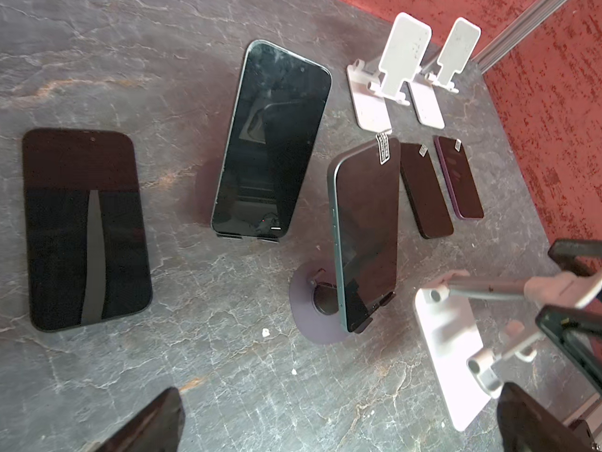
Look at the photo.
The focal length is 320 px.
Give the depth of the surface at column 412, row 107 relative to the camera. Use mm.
546

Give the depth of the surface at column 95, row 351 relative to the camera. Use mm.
249

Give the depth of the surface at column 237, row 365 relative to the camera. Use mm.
283

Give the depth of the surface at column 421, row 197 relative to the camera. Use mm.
459

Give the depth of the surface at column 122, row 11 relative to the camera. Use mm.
355

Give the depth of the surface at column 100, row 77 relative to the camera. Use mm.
320

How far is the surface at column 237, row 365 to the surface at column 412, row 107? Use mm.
479

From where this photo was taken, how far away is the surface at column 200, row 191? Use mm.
324

